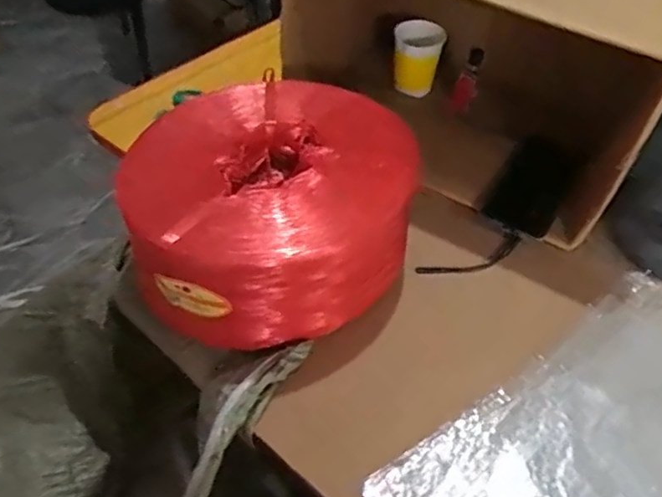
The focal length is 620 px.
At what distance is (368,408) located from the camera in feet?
1.80

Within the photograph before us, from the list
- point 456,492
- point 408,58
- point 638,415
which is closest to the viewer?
point 456,492

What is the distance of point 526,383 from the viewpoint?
57.5 cm

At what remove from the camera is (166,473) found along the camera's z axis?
80.2 cm

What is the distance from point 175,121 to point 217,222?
16.4 centimetres

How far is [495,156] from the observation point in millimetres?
854

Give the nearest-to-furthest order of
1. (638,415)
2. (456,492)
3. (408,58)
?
(456,492)
(638,415)
(408,58)

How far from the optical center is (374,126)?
2.067 feet

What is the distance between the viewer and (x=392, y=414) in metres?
0.55

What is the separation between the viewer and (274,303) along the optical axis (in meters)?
0.55

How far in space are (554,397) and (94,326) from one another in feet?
1.73

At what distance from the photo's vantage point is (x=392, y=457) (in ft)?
1.71

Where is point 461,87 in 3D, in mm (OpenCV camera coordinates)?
(181, -224, 855)

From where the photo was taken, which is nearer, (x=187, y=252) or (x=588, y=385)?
(x=187, y=252)

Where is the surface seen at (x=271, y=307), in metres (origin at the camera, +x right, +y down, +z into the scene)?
(-0.054, 0.053, 0.555)

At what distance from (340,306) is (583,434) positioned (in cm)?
24.5

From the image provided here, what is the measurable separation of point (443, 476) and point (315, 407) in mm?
124

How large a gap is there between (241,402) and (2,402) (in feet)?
1.45

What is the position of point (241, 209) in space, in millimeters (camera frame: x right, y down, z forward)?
(-80, -35, 548)

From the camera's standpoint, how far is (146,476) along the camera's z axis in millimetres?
795

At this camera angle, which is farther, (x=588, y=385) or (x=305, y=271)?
(x=588, y=385)

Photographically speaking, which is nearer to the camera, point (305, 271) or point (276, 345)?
point (305, 271)

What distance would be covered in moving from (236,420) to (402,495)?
0.500ft
